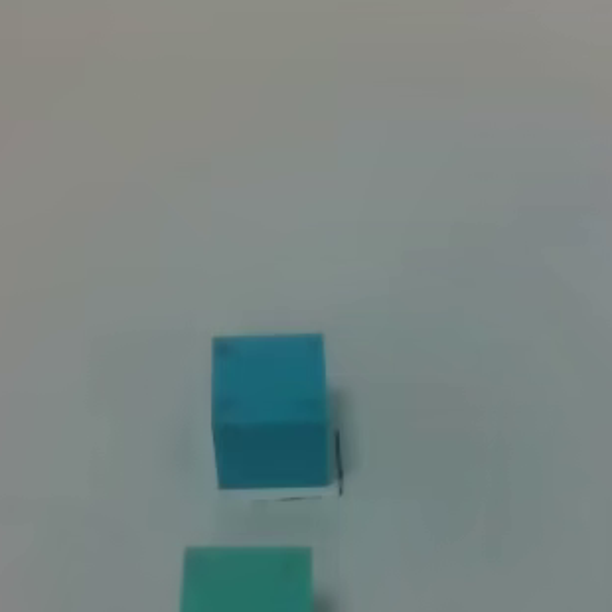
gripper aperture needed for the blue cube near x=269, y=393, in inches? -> 1.6in.
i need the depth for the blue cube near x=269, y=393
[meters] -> 0.415m.
